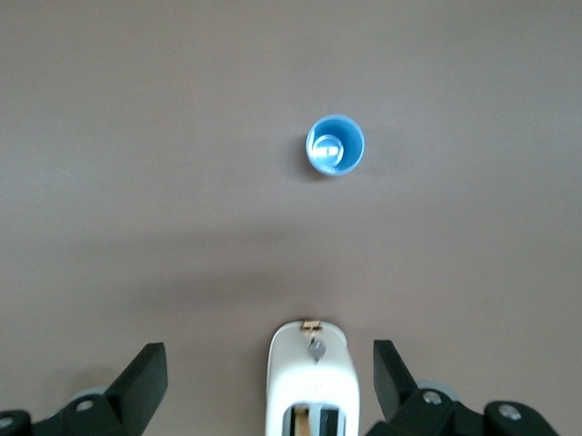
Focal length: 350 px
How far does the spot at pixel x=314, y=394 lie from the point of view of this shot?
~19.4 in
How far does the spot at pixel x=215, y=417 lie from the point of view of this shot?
~26.0 in
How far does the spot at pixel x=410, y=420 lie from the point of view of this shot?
~3.7 in
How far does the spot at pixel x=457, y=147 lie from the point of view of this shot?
~23.8 in
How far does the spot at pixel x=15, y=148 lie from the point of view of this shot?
~23.6 in
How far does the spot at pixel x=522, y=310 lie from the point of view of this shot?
~25.2 in
